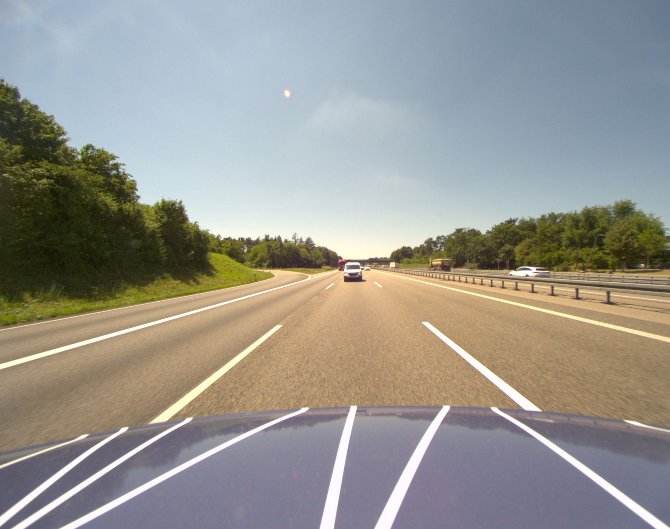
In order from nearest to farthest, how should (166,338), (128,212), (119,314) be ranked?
(166,338)
(119,314)
(128,212)

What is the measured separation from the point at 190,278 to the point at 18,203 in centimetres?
1173

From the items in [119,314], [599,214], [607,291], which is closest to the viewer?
[607,291]

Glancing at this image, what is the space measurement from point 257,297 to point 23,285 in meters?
9.83

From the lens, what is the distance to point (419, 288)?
17742mm

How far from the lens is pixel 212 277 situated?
95.5 feet

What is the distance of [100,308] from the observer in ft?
39.0

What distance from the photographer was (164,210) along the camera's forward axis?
25.8 meters

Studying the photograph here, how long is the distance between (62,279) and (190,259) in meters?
13.2

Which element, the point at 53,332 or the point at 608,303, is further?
the point at 608,303

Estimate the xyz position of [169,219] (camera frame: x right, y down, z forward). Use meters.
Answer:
(-14.34, -3.91, 25.29)

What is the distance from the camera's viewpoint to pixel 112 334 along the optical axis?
7.60 m

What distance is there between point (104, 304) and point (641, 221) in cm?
10910

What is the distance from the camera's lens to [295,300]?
44.5 ft

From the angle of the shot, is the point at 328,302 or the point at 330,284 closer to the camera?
the point at 328,302

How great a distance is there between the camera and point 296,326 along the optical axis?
303 inches

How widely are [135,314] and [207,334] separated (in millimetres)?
5732

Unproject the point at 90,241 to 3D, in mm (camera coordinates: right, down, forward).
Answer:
(-14698, -1350, 17773)

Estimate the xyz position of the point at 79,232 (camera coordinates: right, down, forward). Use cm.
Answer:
(-1454, -184, 1690)

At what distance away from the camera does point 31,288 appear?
1311 centimetres

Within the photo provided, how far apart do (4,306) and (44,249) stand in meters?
5.28

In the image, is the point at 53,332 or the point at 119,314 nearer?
the point at 53,332

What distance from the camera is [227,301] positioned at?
1412 cm
